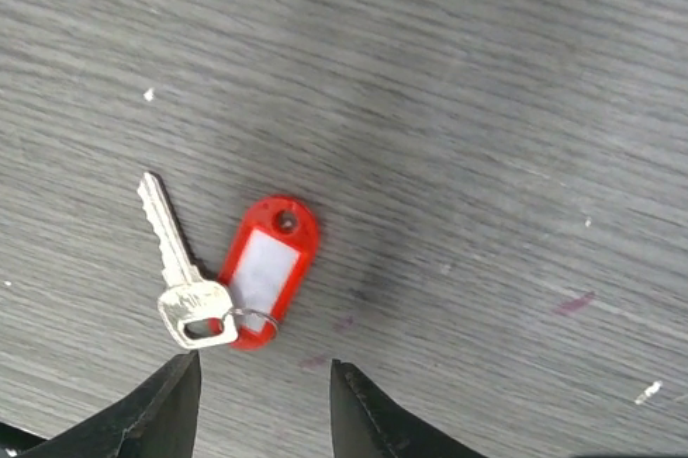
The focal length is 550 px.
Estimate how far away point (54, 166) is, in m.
0.157
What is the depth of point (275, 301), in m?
0.159
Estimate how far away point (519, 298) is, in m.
0.150
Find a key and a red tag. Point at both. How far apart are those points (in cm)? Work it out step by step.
Key: pixel (193, 301), depth ≈ 16.4 cm
Red tag: pixel (277, 238), depth ≈ 15.0 cm
Difference in the image plane ≈ 3.0 cm
Depth difference = 16.4 − 15.0 = 1.4 cm
Distance = √(difference in the image plane² + depth difference²) = √(3.0² + 1.4²) = 3.3 cm
